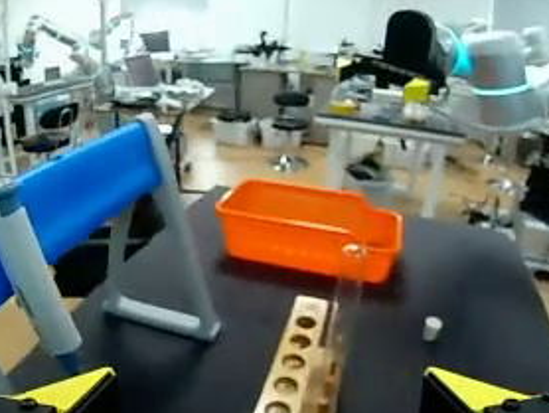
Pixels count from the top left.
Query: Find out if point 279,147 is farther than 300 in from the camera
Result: No.
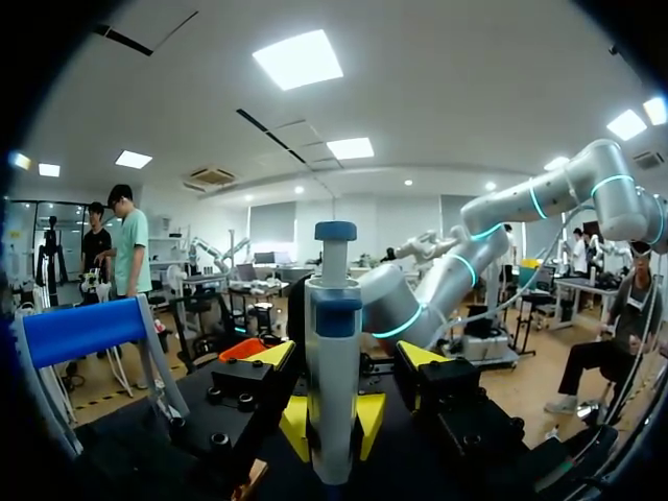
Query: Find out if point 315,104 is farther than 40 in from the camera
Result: Yes.
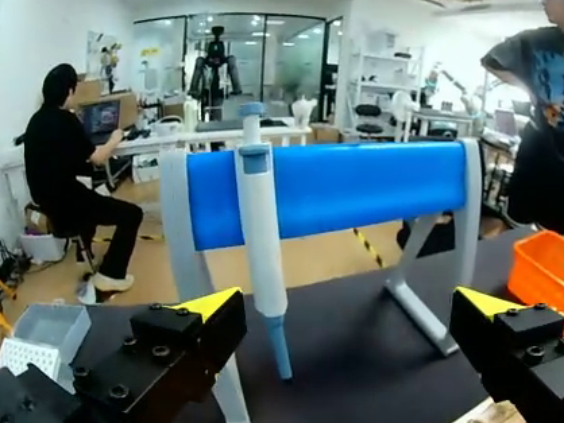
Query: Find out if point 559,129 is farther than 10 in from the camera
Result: Yes.
